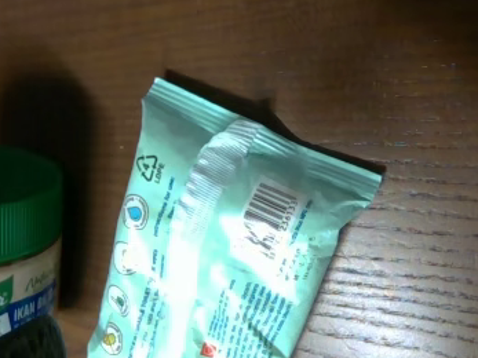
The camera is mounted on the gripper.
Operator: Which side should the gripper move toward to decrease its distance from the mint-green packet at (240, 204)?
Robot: left
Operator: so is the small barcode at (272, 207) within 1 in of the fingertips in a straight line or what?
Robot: No
